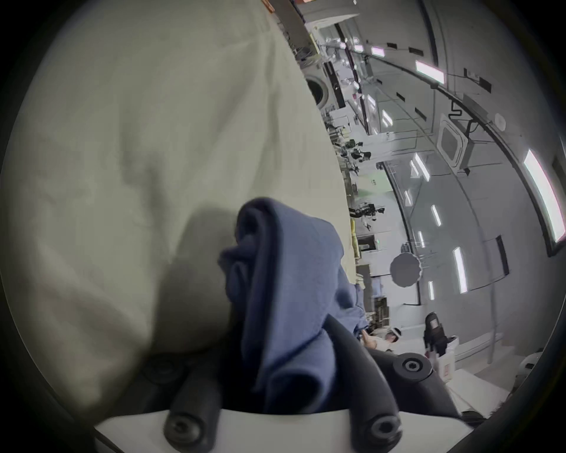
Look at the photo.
Operator: Camera distance of the surface at (336, 83)?
Robot: 1.25 metres, roughly.
Operator: Judging from the image, how far is the surface at (419, 147) from the surface at (327, 123)?
Robot: I get 4.66 metres.
Operator: the surface at (403, 139) vs the surface at (327, 123), which is further away
Robot: Probably the surface at (327, 123).
Operator: Find the depth of the surface at (352, 145).
Robot: Depth: 5.34 metres.
